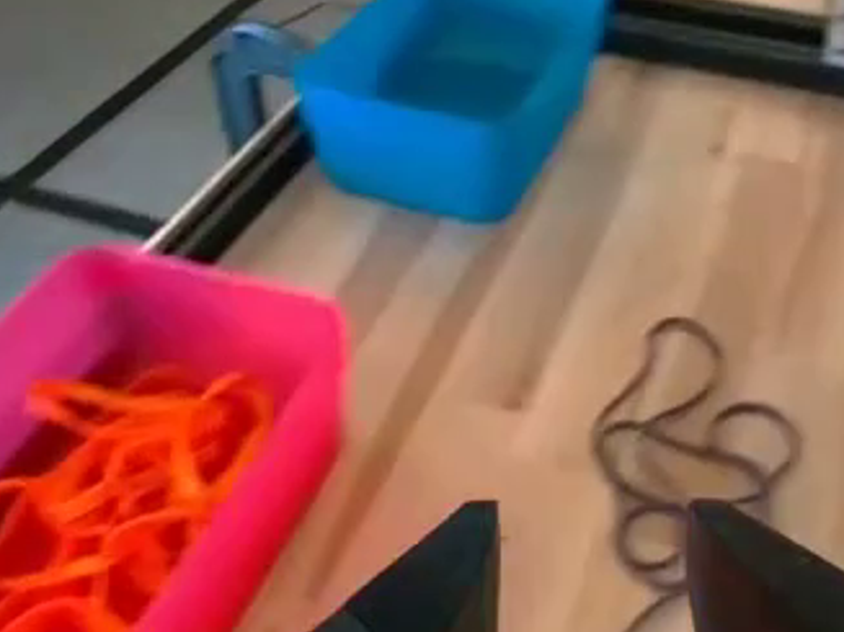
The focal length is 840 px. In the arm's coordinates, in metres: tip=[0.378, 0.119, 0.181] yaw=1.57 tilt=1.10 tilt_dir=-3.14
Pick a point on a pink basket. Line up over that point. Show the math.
Pink basket: at (122, 310)
Going straight down, the gripper lands: below the image
Error right in the image ~ -0.186 m
Error up in the image ~ 0.209 m
Image right, in the arm's axes = (cos(yaw), sin(yaw)) = (cos(1.57), sin(1.57)) = (0.001, 1.000)
Image up, in the arm's axes = (-sin(yaw), cos(yaw)) = (-1.000, 0.001)
Move = error right * image right + error up * image up = -0.186 * (0.001, 1.000) + 0.209 * (-1.000, 0.001) = (-0.209, -0.186) m
Target = tip + move = (0.378, 0.119) + (-0.209, -0.186) = (0.169, -0.067) m
Distance to move = sqrt((-0.209)**2 + (-0.186)**2) = 0.280 m
Lined up already (within 0.02 m)? 0.280 >= 0.02, so no
